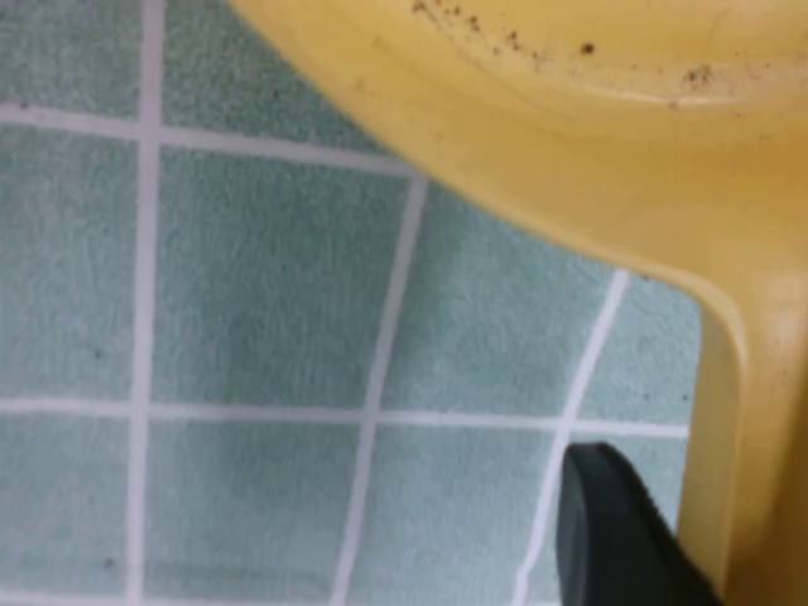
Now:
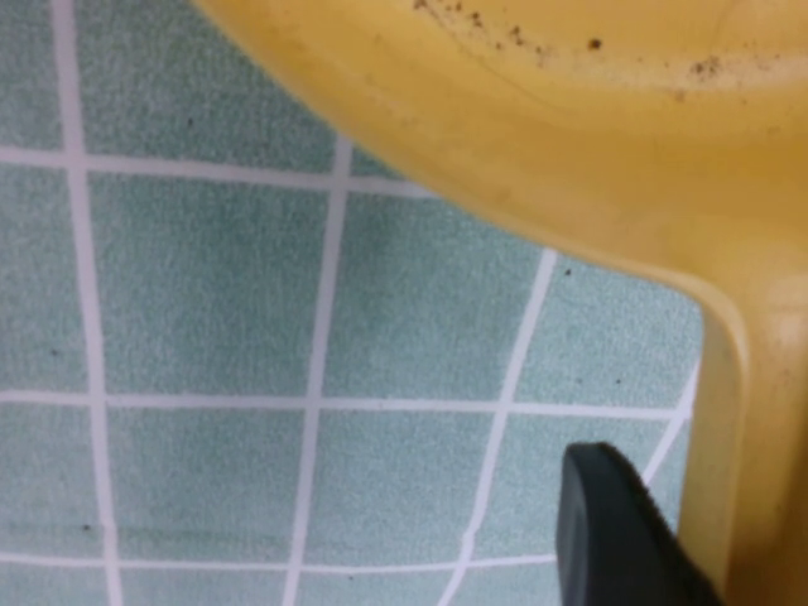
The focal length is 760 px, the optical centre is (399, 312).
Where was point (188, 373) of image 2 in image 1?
[241, 382]
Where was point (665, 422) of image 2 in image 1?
hidden
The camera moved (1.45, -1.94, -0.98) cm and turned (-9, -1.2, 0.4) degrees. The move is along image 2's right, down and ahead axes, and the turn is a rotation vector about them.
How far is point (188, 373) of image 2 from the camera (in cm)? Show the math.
Same point in image 1: (241, 382)
Lens distortion: small
With the camera's turn undone = (241, 382) rotated by (9, 1.2, -0.4) degrees = (258, 263)
Parallax in y = 263 - 373 = -110 px
Pixels from centre = 263 - 312 = -49 px
Depth = (focal length * move down - pixels from centre * move ahead) / parallax = (760 * (-1.94) - (-49) * (-0.98)) / (-110) = (-1474.4 - 48.02) / (-110) = -1522.42 / (-110) = 13.8 cm
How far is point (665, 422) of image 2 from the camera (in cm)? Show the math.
Same point in image 1: hidden, so can't triangulate
Depth by eye: about 16.4 cm
